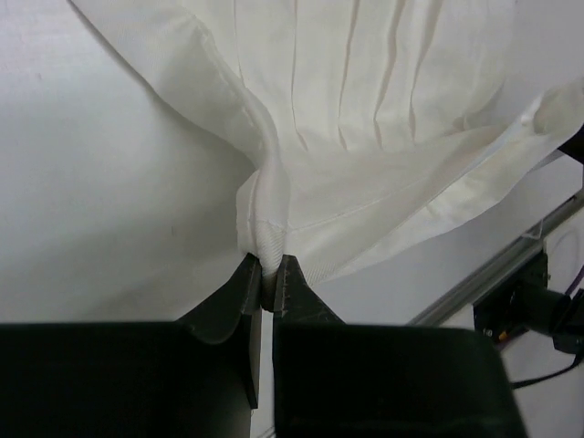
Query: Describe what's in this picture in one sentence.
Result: A dark two-fingered gripper is pinching a piece of white pleated fabric above a pale surface, with some dark hardware at the right.
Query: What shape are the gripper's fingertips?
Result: Tapered, narrowing towards the tips
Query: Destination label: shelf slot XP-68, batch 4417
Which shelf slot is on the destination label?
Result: The label says shelf slot XP-68.
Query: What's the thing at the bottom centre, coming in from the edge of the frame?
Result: A black two-fingered gripper
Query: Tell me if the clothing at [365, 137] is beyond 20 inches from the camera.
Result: Nope.
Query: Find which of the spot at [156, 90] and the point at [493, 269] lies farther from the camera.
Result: The point at [493, 269].
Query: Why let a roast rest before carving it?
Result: Resting helps the meat hold on to its juices when it's cut.
